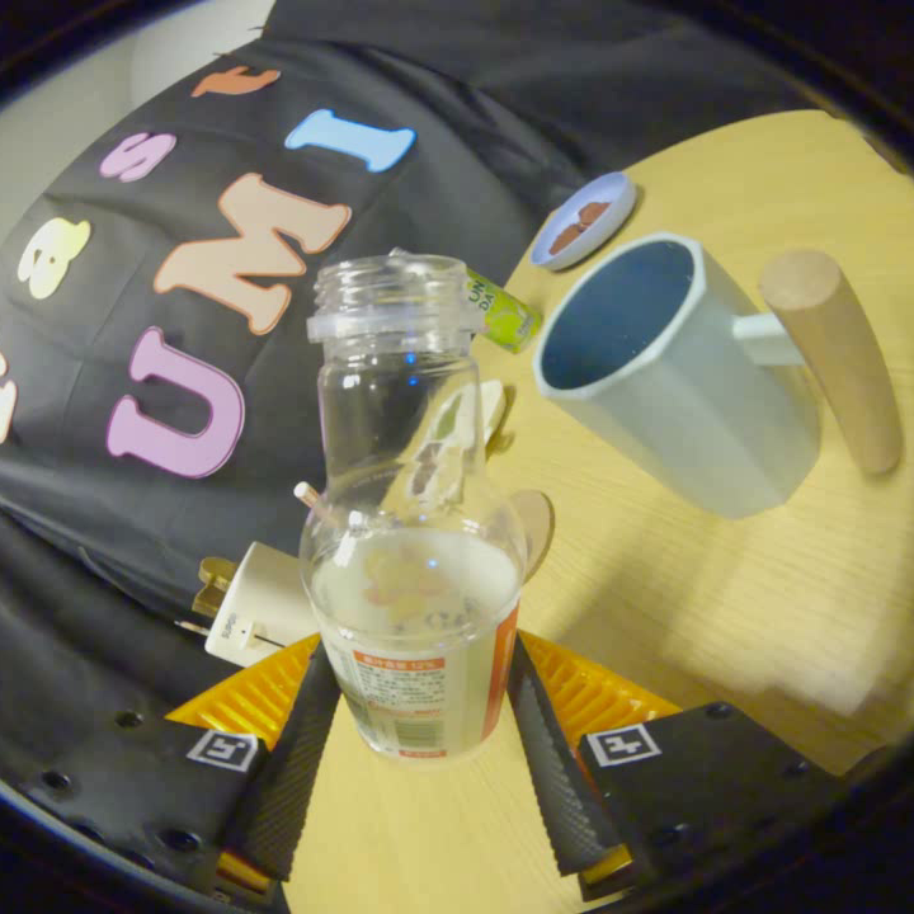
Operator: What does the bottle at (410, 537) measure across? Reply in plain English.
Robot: Maybe 5.0 cm.
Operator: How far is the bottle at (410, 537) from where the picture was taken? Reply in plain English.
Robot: I'd say 9.4 cm.
